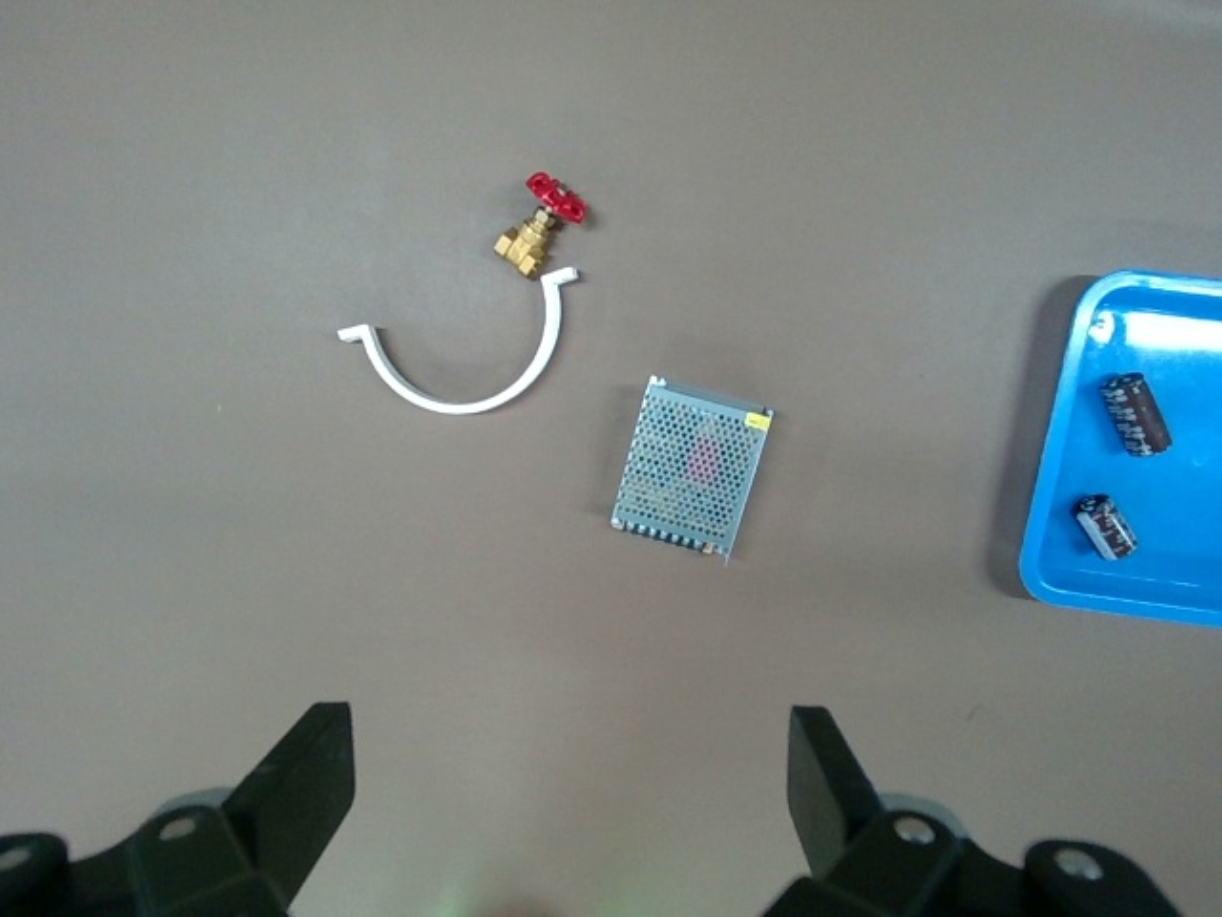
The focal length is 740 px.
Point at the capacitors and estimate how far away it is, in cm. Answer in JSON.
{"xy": [1104, 528], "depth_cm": 58.0}
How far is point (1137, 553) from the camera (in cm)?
60.8
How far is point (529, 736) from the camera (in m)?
0.668
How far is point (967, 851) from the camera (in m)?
0.104
